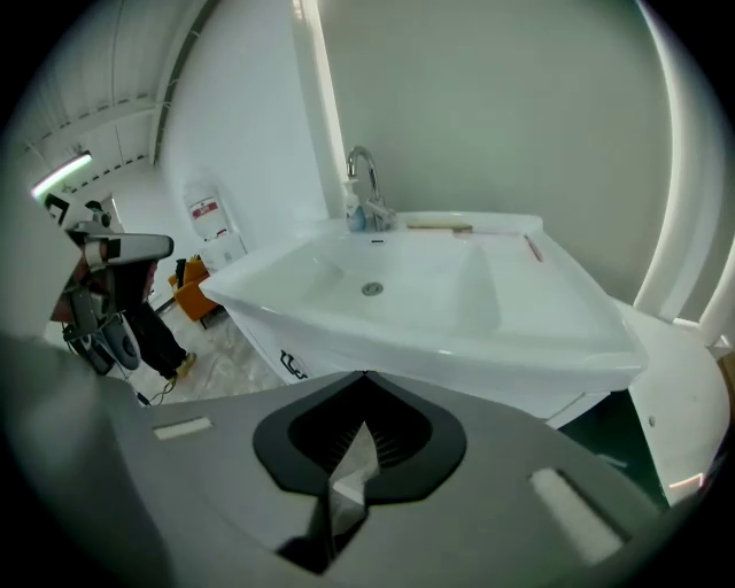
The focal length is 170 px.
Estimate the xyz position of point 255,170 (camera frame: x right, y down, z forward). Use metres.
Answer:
(-0.595, -0.623, 0.712)

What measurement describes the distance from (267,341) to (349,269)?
376mm

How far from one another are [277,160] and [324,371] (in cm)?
87.4

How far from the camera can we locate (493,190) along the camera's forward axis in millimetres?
495

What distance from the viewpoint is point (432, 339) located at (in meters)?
0.178

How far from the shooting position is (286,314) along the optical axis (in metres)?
0.256

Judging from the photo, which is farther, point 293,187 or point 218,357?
point 218,357

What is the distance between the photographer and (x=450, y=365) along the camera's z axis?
166 mm

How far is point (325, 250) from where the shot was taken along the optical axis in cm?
65.5

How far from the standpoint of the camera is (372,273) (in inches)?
23.37

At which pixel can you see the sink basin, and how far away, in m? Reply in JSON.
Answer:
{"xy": [436, 287], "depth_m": 0.476}

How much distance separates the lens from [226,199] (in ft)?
3.169

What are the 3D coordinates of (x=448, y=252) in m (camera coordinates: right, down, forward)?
(0.227, -0.104, 0.462)

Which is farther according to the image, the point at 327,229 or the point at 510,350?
the point at 327,229

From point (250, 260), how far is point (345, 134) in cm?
65.0

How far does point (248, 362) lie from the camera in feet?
3.520

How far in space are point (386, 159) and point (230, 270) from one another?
724 millimetres
